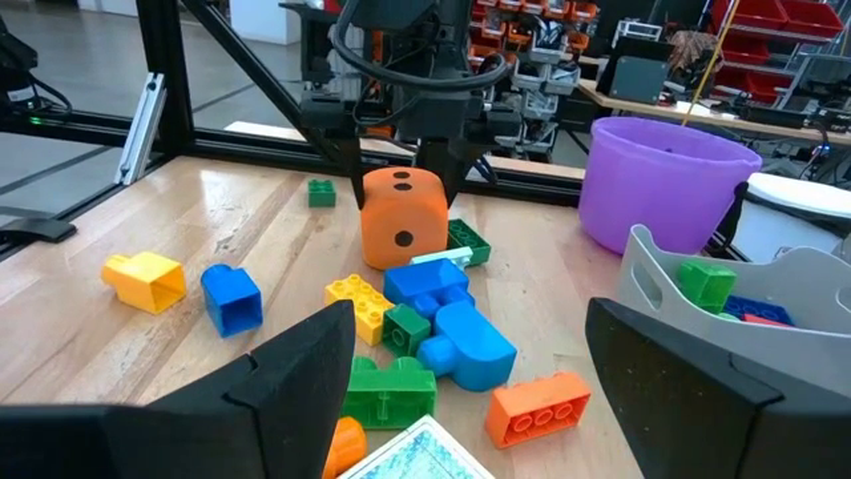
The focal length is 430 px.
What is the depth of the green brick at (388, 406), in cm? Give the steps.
True span ≈ 3.7 cm
Endpoints: (388, 367), (388, 429)
Span in pixels = 429 - 367 = 62 px
Distance = focal length * true span / span in pixels = 430 * 3.7 / 62 = 25.7 cm
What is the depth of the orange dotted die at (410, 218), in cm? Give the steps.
True span ≈ 7.8 cm
Endpoints: (362, 218), (447, 218)
Span in pixels = 447 - 362 = 85 px
Distance = focal length * true span / span in pixels = 430 * 7.8 / 85 = 39.5 cm
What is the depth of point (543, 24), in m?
1.890
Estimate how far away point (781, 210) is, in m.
1.597
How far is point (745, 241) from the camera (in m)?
1.692
